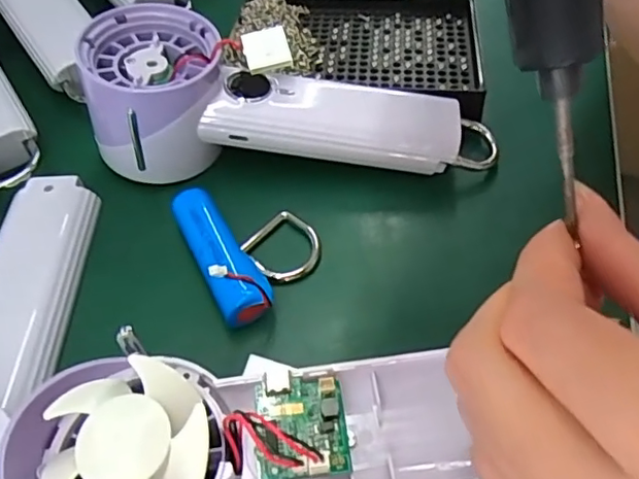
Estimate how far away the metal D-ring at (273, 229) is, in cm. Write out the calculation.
Endpoints: (265, 224), (310, 275)
Physical span ≈ 3.0 cm
Apparent span = √((310 − 265)² + (275 − 224)²) = 68 px
Focal length ≈ 600 px
Distance from the camera = focal length × physical span ÷ apparent span = 600 × 3.0 ÷ 68 = 26.5 cm
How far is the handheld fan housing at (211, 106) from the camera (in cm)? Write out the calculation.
Endpoints: (93, 135), (495, 138)
Physical span ≈ 18.7 cm
Apparent span = √((495 − 93)² + (138 − 135)²) = 402 px
Distance from the camera = focal length × physical span ÷ apparent span = 600 × 18.7 ÷ 402 = 27.9 cm
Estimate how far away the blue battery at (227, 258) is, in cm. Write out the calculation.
Endpoints: (189, 188), (255, 321)
Physical span ≈ 6.2 cm
Apparent span = √((255 − 189)² + (321 − 188)²) = 148 px
Distance from the camera = focal length × physical span ÷ apparent span = 600 × 6.2 ÷ 148 = 25.1 cm
